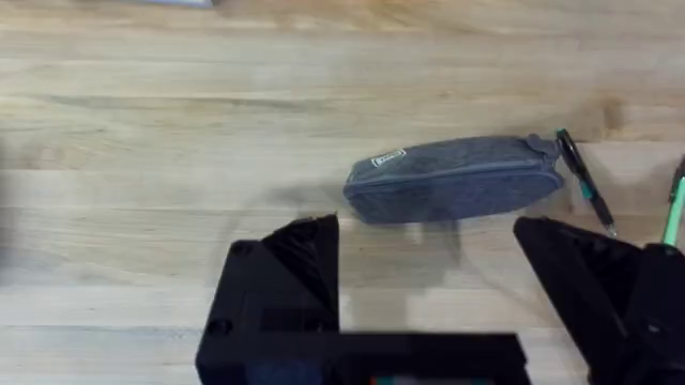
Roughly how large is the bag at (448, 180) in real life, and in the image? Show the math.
Actual span ≈ 21.6 cm
Edges: (345, 195), (554, 165)
Apparent span = √((554 − 345)² + (195 − 165)²) = 211 px
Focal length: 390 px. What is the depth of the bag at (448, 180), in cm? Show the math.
Distance = focal length × actual span ÷ apparent span = 390 × 21.6 ÷ 211 = 39.9 cm
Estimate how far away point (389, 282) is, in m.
0.466
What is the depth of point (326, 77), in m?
0.483
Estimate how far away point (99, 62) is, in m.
0.481
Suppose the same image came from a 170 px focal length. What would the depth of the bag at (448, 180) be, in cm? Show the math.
Distance = focal length × actual span ÷ apparent span = 170 × 21.6 ÷ 211 = 17.4 cm
